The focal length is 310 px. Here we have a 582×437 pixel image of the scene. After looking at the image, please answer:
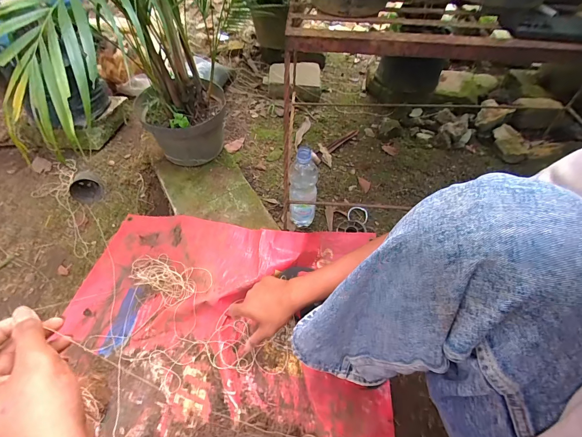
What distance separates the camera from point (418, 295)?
257mm

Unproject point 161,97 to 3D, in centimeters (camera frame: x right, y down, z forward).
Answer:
(-30.6, -28.6, 72.0)

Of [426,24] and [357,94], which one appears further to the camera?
[357,94]

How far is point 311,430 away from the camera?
0.556 metres

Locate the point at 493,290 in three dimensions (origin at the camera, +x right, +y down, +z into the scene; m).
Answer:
(0.135, 0.048, 0.203)

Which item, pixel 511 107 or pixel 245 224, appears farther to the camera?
pixel 511 107

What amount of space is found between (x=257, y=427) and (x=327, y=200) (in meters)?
0.580

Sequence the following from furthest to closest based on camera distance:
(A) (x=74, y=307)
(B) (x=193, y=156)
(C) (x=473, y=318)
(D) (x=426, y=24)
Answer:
(B) (x=193, y=156) > (A) (x=74, y=307) > (D) (x=426, y=24) > (C) (x=473, y=318)

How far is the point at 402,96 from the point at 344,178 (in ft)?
1.936

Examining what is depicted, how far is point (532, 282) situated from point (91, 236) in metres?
0.902

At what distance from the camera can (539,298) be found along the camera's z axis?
18.7cm

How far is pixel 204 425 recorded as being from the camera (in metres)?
0.549

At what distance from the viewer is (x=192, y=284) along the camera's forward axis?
25.82 inches

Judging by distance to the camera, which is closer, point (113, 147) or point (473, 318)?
point (473, 318)

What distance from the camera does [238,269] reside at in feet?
2.177

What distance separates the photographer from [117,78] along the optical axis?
3.790ft

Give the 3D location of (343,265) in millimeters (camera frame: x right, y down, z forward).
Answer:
(88, 79, 516)

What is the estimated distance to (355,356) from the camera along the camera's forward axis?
443mm

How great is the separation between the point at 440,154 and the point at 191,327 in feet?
3.110

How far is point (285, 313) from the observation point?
20.58 inches

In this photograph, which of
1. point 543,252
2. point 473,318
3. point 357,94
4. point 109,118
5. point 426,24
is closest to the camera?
point 543,252

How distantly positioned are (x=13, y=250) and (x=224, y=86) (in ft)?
3.093

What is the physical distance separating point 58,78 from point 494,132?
1243 millimetres
